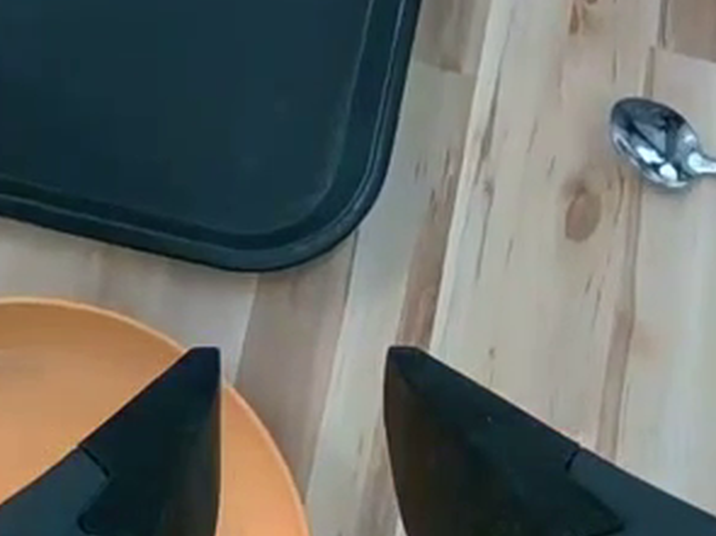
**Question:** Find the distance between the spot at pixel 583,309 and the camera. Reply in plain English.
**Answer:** The spot at pixel 583,309 is at a depth of 0.412 meters.

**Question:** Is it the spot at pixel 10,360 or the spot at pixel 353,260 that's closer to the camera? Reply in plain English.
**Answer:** From the camera's viewpoint, the closer of the spot at pixel 10,360 and the spot at pixel 353,260 is the spot at pixel 10,360.

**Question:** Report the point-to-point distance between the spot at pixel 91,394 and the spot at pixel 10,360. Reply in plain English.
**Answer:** The spot at pixel 10,360 lies at a distance from the spot at pixel 91,394 of about 0.039 meters.

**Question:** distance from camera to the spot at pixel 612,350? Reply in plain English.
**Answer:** From the lens, the spot at pixel 612,350 is about 0.411 meters away.

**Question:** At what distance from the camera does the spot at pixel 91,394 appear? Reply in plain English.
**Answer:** The spot at pixel 91,394 sits 0.345 meters from the camera.

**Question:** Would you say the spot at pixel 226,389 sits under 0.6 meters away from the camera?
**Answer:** yes

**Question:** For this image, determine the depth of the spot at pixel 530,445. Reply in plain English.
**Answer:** The spot at pixel 530,445 has a depth from the camera of 0.079 meters.

